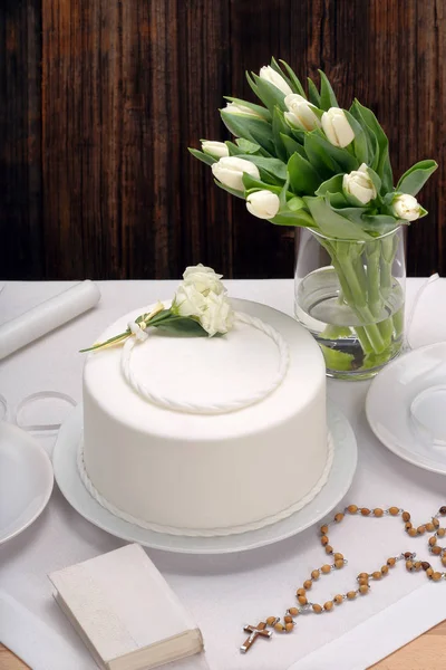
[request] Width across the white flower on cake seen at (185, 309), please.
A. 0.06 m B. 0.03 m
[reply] A
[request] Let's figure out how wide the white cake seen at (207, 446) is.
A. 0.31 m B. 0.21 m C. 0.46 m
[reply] B
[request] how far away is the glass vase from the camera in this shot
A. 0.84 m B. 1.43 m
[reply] B
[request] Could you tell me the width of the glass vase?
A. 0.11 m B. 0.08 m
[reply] A
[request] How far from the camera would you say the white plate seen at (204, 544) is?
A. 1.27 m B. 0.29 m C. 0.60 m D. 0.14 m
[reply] A
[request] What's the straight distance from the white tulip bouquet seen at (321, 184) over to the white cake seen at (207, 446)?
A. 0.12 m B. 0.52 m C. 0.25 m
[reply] C
